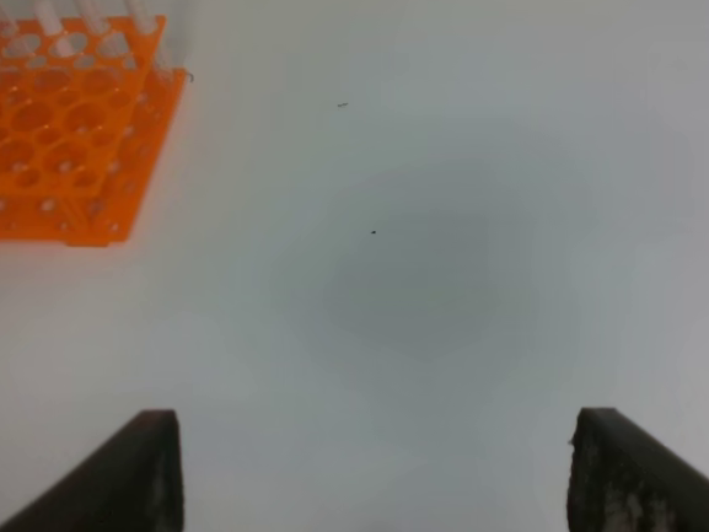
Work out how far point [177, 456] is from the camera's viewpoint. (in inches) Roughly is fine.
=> 5 in
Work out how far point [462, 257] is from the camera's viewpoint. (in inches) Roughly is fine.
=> 18 in
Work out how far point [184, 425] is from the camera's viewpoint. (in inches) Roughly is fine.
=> 16 in
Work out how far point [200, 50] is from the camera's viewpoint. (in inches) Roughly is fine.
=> 23 in
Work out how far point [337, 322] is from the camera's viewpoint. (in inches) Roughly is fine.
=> 17 in
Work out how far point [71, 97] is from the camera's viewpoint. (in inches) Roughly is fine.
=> 19 in
